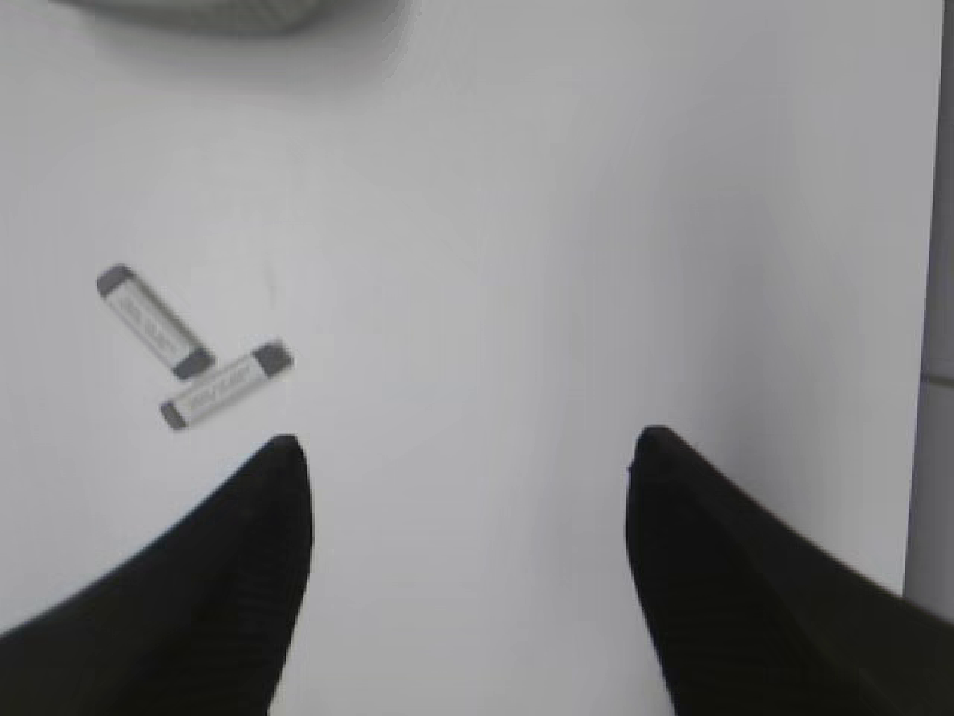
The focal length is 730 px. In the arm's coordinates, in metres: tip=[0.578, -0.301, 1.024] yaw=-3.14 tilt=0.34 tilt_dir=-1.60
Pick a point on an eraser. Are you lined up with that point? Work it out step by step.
Eraser: pixel (127, 294)
Spot straight below the gripper: (458, 340)
Offset right in the image ≈ -0.152 m
Offset up in the image ≈ 0.023 m
Image right, in the arm's axes = (cos(yaw), sin(yaw)) = (cos(-3.14), sin(-3.14)) = (-1.000, -0.002)
Image up, in the arm's axes = (-sin(yaw), cos(yaw)) = (0.002, -1.000)
Move = offset right × image right + offset up × image up = -0.152 × (-1.000, -0.002) + 0.023 × (0.002, -1.000) = (0.152, -0.023) m
New position = tip + move = (0.578, -0.301) + (0.152, -0.023) = (0.730, -0.324) m
Length of the move = √(0.152² + (-0.023)²) = 0.154 m
Lined up (within 0.02 m)? 0.154 ≥ 0.02, so no
